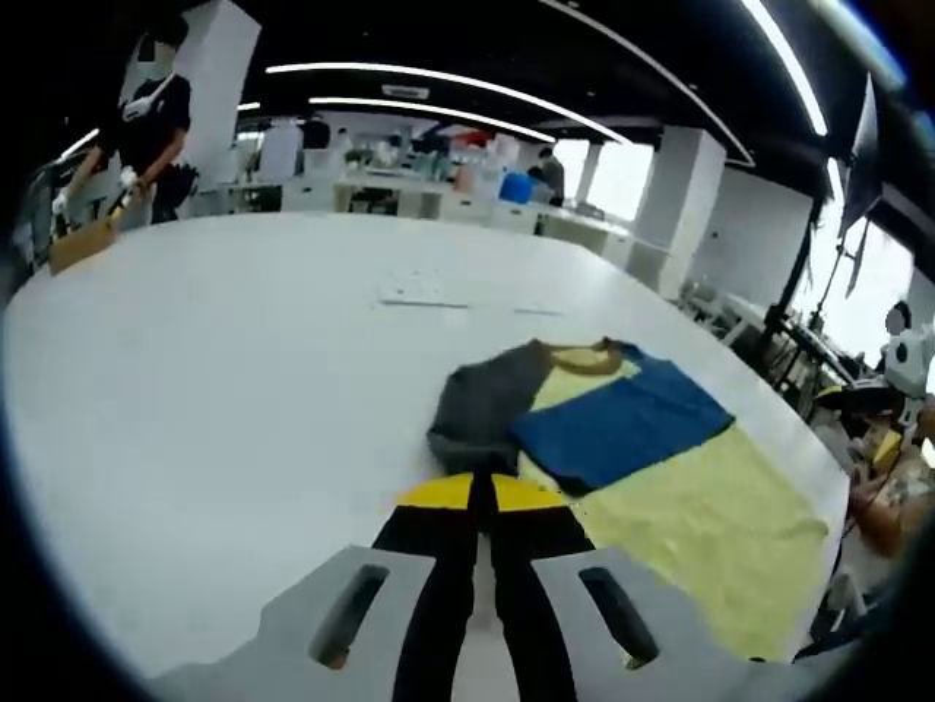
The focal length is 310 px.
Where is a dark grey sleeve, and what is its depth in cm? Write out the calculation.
Location: (485, 395)
Opposite edges: (441, 394), (515, 417)
Size in the image = √((515 − 441)² + (417 − 394)²) = 77 px
True size ≈ 6.5 cm
Distance from the camera = focal length × true size ÷ size in the image = 310 × 6.5 ÷ 77 = 26.2 cm
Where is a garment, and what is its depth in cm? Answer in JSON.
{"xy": [709, 515], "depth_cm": 18.2}
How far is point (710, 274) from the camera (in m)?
3.586
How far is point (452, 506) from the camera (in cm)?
8.7
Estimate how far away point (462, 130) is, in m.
5.328
